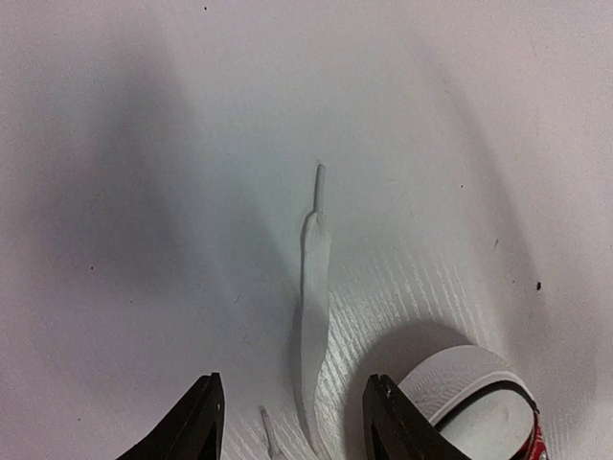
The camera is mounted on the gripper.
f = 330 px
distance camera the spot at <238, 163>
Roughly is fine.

126 millimetres

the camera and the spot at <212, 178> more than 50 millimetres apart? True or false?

true

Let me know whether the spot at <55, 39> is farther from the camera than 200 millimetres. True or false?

false

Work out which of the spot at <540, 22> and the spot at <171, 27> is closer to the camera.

the spot at <171, 27>

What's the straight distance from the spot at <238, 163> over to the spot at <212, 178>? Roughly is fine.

12 millimetres

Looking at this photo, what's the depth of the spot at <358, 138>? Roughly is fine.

135 millimetres

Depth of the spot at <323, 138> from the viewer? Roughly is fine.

133 millimetres

